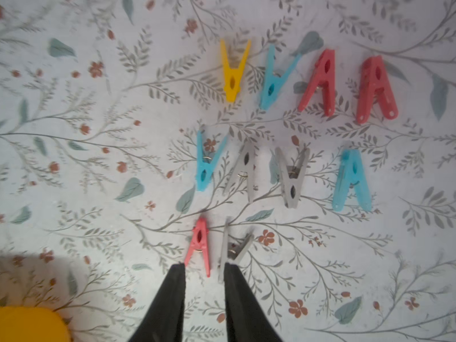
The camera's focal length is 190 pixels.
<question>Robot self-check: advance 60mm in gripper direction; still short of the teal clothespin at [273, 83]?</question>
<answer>Yep</answer>
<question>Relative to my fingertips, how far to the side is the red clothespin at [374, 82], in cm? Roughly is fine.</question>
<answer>Roughly 15cm to the right for the red clothespin at [374, 82].</answer>
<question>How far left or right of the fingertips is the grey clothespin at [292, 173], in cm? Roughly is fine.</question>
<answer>9cm to the right, approximately.</answer>
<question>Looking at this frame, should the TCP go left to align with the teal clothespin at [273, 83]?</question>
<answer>Nope</answer>
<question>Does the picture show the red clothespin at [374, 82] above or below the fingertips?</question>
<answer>The red clothespin at [374, 82] appears above the fingertips in the picture.</answer>
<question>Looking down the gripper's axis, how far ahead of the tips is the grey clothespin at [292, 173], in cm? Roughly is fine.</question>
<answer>Around 11cm forward.</answer>
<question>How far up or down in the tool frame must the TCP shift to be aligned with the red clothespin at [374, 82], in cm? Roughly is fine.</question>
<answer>The up/down offset of the red clothespin at [374, 82] from the tool axis, in the tool frame, is 7cm up.</answer>
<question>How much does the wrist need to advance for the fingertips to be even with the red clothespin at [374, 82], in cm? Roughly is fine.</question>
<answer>I'd say 13cm.</answer>
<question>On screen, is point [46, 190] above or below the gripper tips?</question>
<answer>In the image, point [46, 190] is above the gripper tips.</answer>
